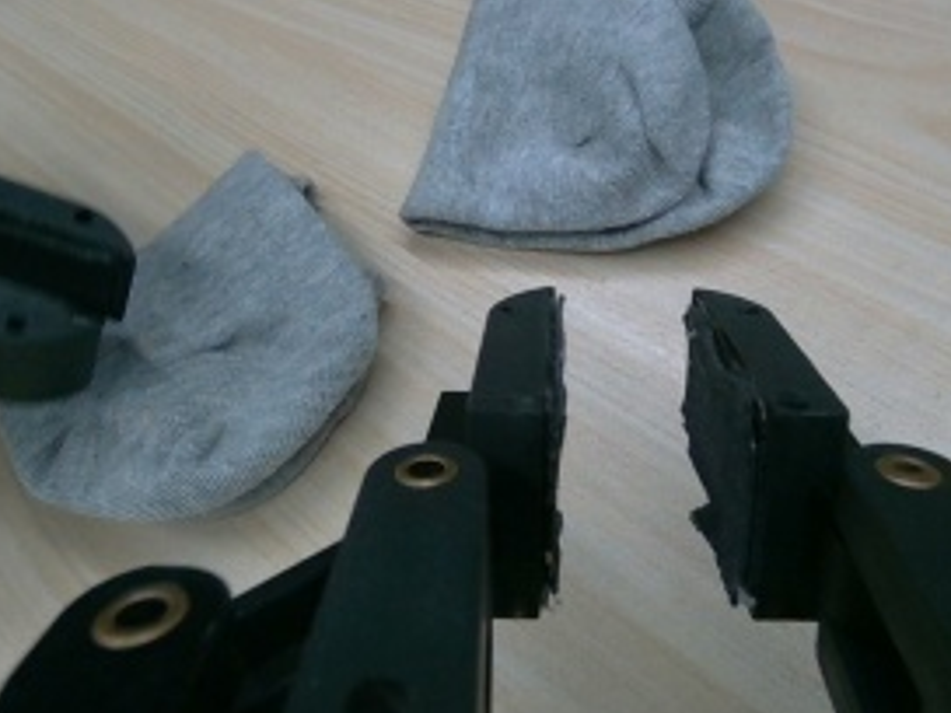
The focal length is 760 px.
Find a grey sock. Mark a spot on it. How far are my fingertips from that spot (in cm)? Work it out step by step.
Where the fingertips would meet: at (618, 347), depth: about 11.2 cm
Grey sock: at (211, 403), depth: about 15.8 cm
Forward = object depth - fingertip depth = 15.8 - 11.2 = 4.6 cm
Right of the fingertips: about -8.1 cm
Down from the fingertips: about 1.4 cm
Total distance = sqrt(forward^2 + right^2 + down^2) = sqrt(4.6^2 + (-8.1)^2 + 1.4^2) = 9.4 cm
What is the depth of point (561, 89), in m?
0.179
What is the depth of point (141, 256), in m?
0.187
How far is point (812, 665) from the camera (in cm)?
12.4
